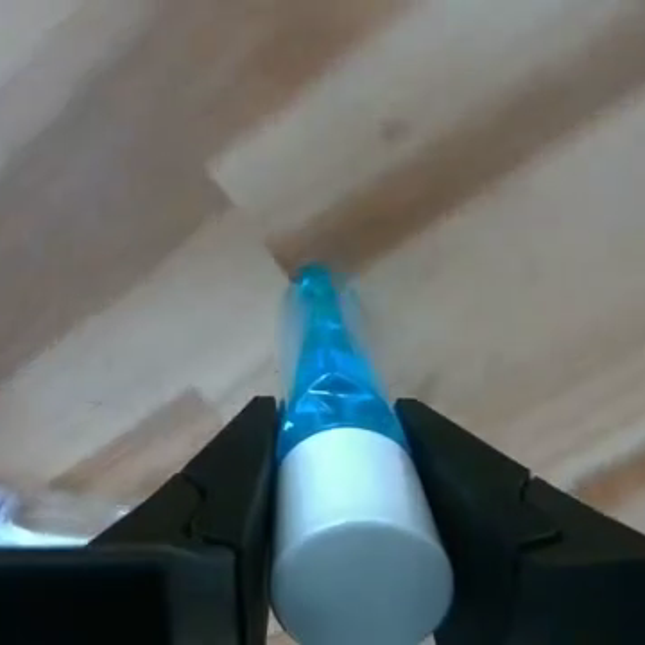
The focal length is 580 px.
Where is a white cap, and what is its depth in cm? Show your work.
Pixel: (364, 572)
Opposite edges: (276, 536), (438, 536)
Size in the image = 438 - 276 = 162 px
True size ≈ 1.8 cm
Depth = focal length × true size / size in the image = 580 × 1.8 / 162 = 6.4 cm
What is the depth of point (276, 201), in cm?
13.9
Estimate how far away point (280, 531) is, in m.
0.068
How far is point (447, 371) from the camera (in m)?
0.157
